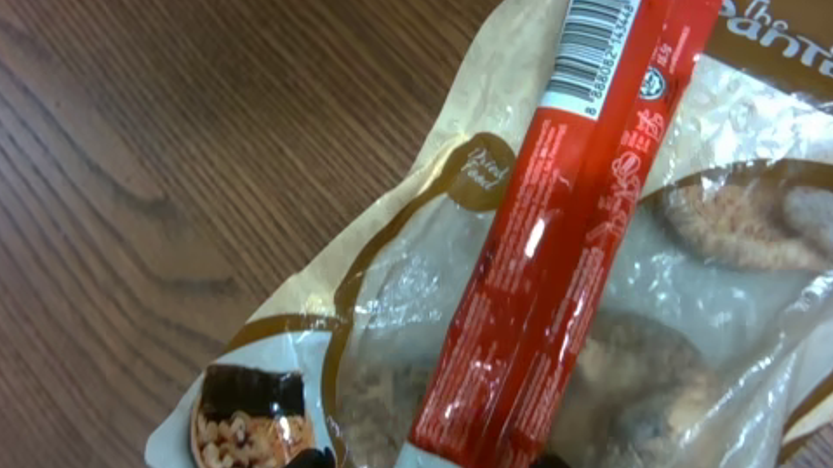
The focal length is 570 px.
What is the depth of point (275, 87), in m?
0.19
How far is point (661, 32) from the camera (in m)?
0.13
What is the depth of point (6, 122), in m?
0.22
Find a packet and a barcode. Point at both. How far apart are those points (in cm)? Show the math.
Packet: at (771, 314), depth ≈ 12.9 cm
Barcode: at (600, 16), depth ≈ 13.1 cm
Offset across the image ≈ 7.9 cm
Depth offset = 13.1 - 12.9 = 0.2 cm
Straight-line distance = sqrt(offset across the image^2 + depth offset^2) = sqrt(7.9^2 + 0.2^2) = 7.9 cm
